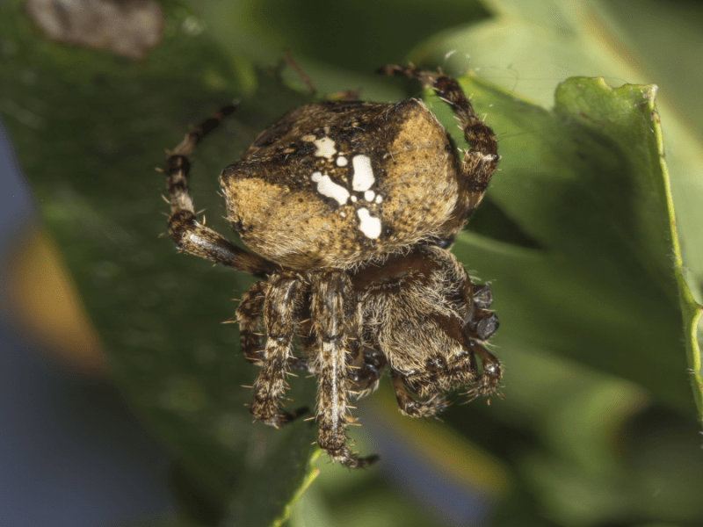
**Tell me the distance from the viewpoint to the spider near [355, 251]. A rough figure will do. Write numbers in words.**
Four centimetres.

**Does the spider near [355, 251] fit in 4 centimetres of space side to side?**
Yes.

